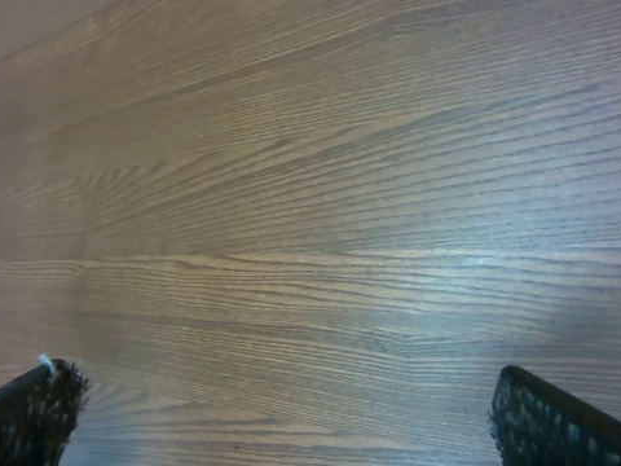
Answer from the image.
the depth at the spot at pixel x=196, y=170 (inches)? ~19.4 inches
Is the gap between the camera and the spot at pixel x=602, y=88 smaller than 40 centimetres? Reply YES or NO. YES
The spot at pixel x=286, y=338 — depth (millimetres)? ~415 millimetres
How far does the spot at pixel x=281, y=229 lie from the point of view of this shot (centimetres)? ~43.0 centimetres
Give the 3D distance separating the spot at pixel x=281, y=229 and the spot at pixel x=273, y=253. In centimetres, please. ~2.5 centimetres
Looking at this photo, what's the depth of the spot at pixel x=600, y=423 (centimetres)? ~6.9 centimetres
